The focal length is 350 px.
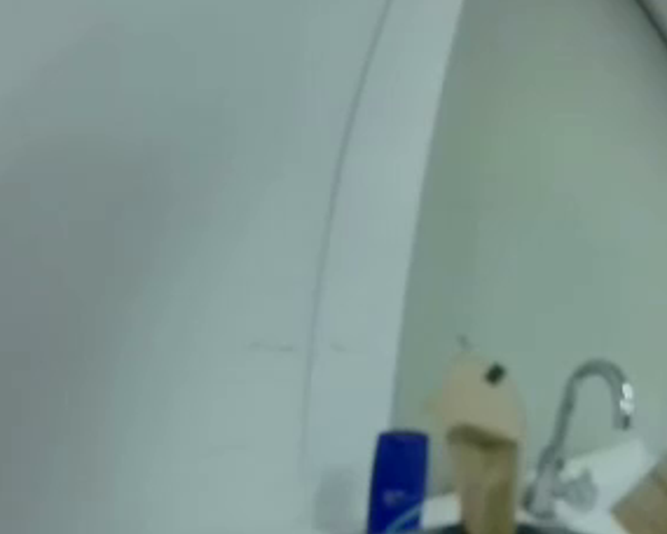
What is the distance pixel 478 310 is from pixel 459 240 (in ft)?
0.445

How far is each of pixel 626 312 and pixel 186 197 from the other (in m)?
1.122

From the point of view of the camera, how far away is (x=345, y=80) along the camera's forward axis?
1.256 feet

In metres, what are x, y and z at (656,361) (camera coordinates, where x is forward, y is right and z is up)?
(0.909, 1.179, -0.314)

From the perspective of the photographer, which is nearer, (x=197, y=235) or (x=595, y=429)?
(x=197, y=235)

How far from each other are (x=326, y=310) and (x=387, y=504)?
0.192 meters

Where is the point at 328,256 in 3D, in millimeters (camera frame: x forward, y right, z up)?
(364, -5, 10)

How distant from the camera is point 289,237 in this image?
355 mm

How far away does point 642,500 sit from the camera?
4.76 inches

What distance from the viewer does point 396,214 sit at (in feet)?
1.273

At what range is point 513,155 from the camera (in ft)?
2.208

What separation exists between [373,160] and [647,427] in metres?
1.405

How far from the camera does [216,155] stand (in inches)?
13.49

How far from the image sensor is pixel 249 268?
0.343 meters

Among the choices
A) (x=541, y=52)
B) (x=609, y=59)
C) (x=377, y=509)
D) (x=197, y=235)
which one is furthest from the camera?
(x=609, y=59)

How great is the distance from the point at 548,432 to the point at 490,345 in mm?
322

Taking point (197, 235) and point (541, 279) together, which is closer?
point (197, 235)

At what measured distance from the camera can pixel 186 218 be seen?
33.2 centimetres

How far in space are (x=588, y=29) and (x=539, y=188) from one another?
643 mm

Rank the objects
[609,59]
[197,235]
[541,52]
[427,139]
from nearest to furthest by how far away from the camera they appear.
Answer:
1. [197,235]
2. [427,139]
3. [541,52]
4. [609,59]

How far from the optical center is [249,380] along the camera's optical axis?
0.334m

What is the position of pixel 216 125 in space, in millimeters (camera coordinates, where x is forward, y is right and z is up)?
(344, -110, 128)
